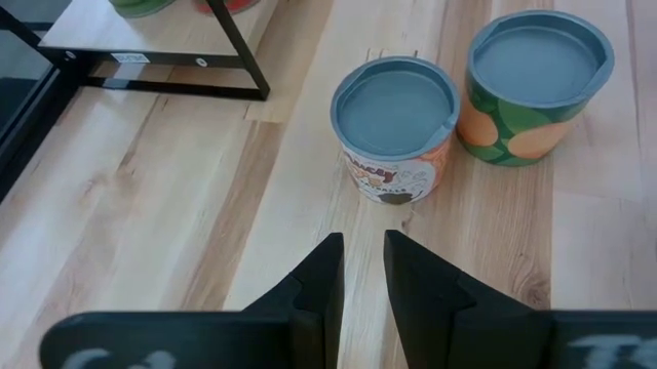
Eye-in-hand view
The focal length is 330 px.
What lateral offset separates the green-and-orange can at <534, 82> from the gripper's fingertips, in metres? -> right: 0.091
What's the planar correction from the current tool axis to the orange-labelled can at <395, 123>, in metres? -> right: 0.023 and up: 0.028
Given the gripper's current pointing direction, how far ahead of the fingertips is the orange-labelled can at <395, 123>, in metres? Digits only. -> 0.078
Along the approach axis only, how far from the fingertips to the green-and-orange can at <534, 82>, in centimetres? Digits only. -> 7.7
